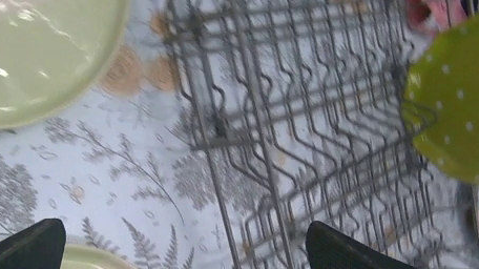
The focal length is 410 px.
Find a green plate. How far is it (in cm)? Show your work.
Location: (471, 77)
Edge pixels: (467, 22), (467, 182)
Size in pixels = 182 - 22 = 160 px
True size ≈ 18.1 cm
Depth = focal length · true size / size in pixels = 410 · 18.1 / 160 = 46.4 cm
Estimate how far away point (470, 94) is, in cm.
45.9
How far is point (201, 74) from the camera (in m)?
0.340
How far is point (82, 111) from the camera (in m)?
0.285
